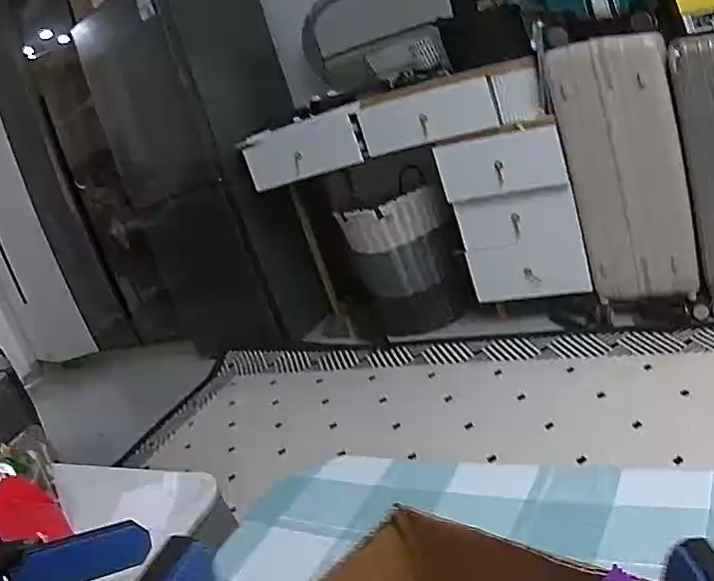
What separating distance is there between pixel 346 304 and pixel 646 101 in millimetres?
1573

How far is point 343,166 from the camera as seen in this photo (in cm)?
210.9

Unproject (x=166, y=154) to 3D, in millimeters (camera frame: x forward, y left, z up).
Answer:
(2427, 796, 577)

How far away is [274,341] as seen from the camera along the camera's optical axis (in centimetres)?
258.6

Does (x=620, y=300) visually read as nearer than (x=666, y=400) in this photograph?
No

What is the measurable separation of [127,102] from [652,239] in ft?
6.863

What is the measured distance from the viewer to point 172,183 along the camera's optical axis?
2.482 m

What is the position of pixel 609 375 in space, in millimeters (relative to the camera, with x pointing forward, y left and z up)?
(1598, -703, -228)

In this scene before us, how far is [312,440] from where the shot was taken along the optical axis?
182.1cm

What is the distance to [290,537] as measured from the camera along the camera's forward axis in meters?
0.578

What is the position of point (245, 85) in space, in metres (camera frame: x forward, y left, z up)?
(2.519, 0.491, 0.888)

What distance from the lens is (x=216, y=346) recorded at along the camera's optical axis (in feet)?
9.156

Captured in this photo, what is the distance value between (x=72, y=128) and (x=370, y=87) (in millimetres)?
1533

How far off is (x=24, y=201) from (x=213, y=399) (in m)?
1.723

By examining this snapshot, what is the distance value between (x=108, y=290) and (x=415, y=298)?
1.765 meters

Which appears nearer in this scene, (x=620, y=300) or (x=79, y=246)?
(x=620, y=300)

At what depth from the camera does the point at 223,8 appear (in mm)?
2432

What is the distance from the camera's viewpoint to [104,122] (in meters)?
2.516

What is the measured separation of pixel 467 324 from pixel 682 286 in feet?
2.658

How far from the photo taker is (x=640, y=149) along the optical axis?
1.589 meters

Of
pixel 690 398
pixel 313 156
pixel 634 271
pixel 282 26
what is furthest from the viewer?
pixel 282 26

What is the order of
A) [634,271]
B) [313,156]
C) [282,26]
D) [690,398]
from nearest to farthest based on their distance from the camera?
[690,398] < [634,271] < [313,156] < [282,26]

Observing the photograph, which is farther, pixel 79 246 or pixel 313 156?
pixel 79 246
